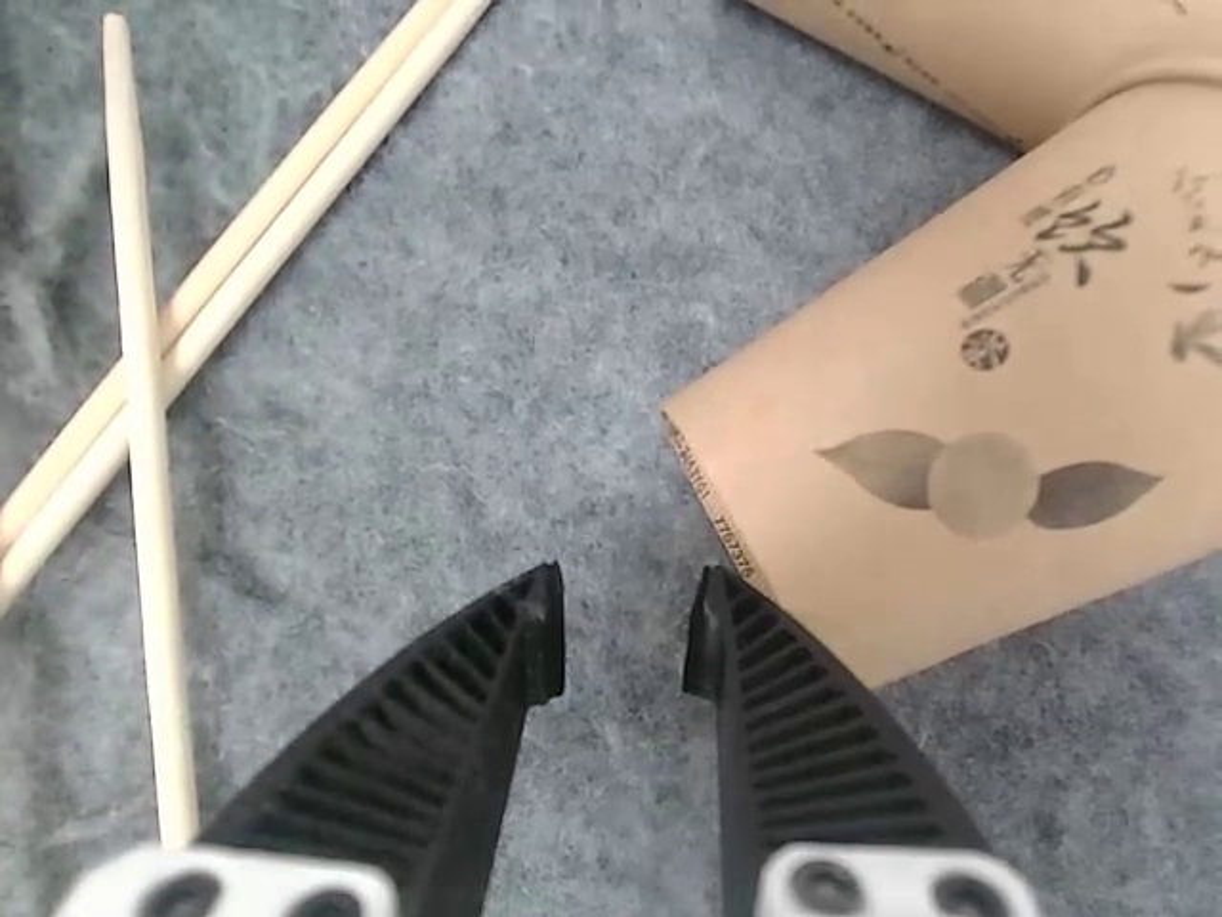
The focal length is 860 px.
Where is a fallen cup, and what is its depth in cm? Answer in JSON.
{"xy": [955, 497], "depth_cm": 10.9}
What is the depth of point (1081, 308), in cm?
10.6
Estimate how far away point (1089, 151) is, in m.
0.116
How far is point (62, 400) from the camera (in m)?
0.156
